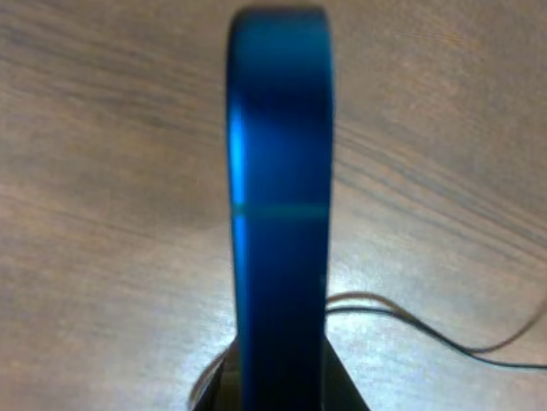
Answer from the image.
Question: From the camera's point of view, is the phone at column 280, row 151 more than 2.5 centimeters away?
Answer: Yes.

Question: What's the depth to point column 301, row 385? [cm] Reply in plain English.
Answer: The distance from the camera to point column 301, row 385 comes out to 6.4 centimeters.

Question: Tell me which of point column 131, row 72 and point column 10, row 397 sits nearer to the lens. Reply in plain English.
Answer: Looking at point column 131, row 72 and point column 10, row 397, what sits nearer the lens is point column 131, row 72.

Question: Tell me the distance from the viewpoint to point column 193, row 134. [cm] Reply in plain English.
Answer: Point column 193, row 134 sits 24.1 centimeters from the camera.

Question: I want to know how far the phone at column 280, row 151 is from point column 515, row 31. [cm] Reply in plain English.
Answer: The Euclidean distance from the phone at column 280, row 151 to point column 515, row 31 measures 27.5 centimeters.

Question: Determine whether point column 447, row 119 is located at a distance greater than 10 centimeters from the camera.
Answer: Yes.

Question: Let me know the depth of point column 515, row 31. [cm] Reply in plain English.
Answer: Measured from the camera, point column 515, row 31 is 26.3 centimeters away.

